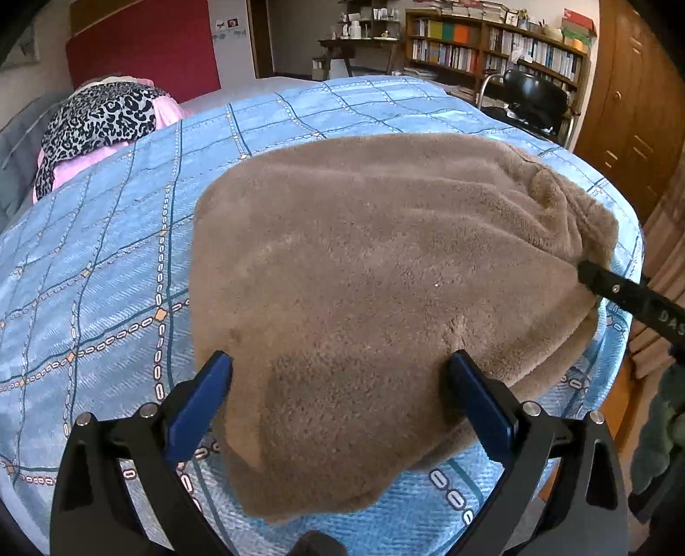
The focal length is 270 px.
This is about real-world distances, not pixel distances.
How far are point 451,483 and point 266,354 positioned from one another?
0.403 ft

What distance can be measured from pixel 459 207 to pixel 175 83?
11.807 feet

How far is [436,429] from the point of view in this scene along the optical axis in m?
0.09

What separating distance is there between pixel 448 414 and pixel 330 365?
5.2 cm

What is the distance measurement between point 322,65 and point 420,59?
1.61 meters

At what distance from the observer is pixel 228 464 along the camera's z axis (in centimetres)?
8.7

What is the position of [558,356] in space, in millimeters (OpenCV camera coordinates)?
(110, 39, 99)

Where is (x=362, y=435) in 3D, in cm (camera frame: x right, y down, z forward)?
(0.8, 5.8, 8.7)

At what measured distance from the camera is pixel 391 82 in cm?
65.6

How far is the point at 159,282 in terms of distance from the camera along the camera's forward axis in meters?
0.22

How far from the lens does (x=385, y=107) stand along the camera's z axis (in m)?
0.54

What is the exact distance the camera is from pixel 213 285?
130 millimetres

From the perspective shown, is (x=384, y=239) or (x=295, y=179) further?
(x=295, y=179)

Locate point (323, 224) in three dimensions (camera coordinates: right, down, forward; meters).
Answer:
(-0.010, -0.029, 0.141)

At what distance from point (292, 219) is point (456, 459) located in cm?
16.5

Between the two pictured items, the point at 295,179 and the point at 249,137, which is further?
the point at 249,137

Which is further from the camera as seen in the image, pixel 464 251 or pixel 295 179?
pixel 295 179

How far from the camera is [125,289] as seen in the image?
216 millimetres

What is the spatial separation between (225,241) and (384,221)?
3.58 inches

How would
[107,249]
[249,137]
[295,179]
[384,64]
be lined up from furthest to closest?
[384,64] > [249,137] > [107,249] > [295,179]

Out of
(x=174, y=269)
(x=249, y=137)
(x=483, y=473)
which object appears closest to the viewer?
(x=483, y=473)

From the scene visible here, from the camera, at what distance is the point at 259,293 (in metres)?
0.12

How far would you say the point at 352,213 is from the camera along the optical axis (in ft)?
0.47
